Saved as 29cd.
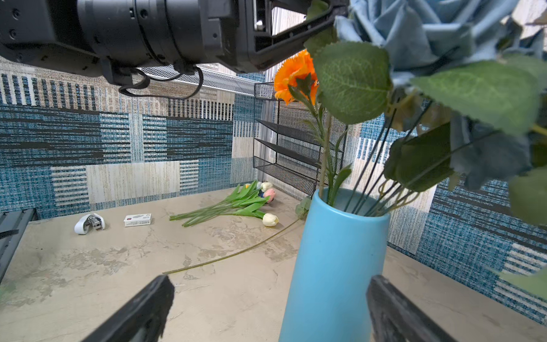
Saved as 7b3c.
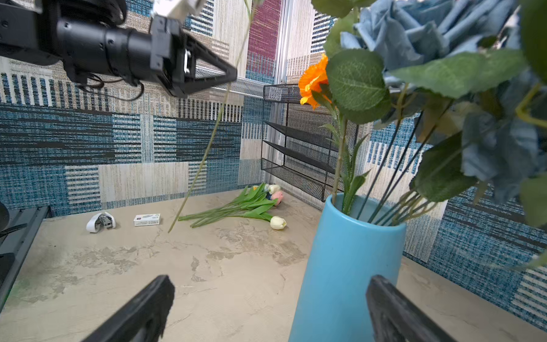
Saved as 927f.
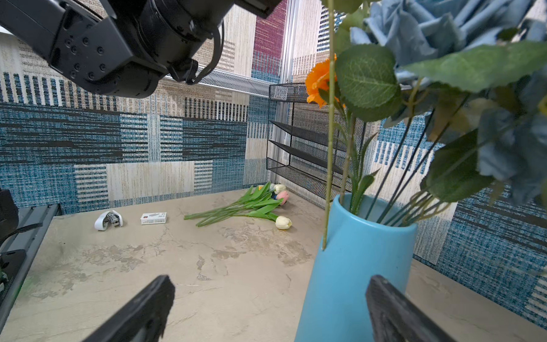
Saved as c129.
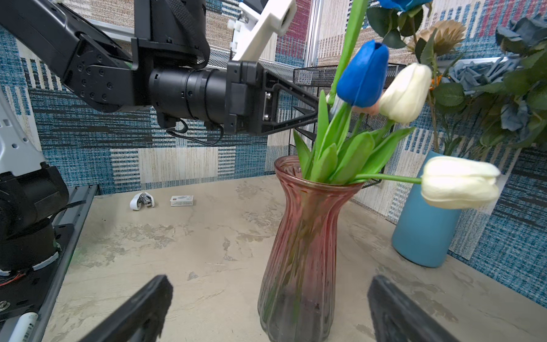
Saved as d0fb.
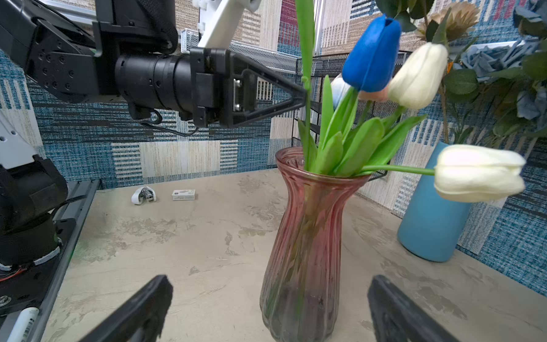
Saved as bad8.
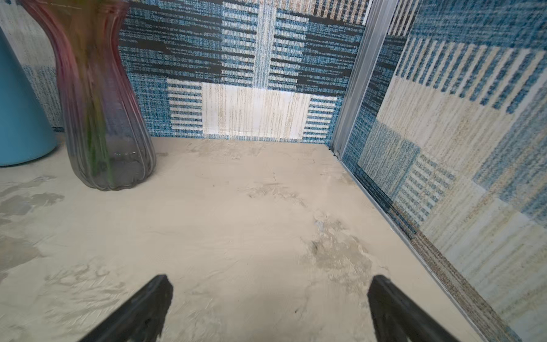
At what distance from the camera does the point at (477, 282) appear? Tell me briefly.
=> Roughly 0.278 metres from the viewpoint.
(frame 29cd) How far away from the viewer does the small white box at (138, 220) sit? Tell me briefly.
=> About 0.516 metres from the camera.
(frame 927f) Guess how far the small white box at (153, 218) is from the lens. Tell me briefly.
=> Close to 0.526 metres.
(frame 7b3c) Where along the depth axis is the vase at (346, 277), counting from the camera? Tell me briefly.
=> Maybe 0.179 metres.
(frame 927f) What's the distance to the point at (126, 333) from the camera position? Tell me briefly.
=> Roughly 0.066 metres.
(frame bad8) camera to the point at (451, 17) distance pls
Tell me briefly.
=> Roughly 0.308 metres.
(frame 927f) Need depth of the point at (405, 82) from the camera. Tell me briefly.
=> It's about 0.141 metres away.
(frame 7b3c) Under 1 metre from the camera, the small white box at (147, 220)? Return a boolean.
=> True
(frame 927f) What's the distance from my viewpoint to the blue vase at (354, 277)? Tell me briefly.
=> The depth is 0.174 metres.
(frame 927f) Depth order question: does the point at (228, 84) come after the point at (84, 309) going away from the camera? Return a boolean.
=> True
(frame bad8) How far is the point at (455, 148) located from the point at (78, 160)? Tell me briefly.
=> Just about 0.522 metres.
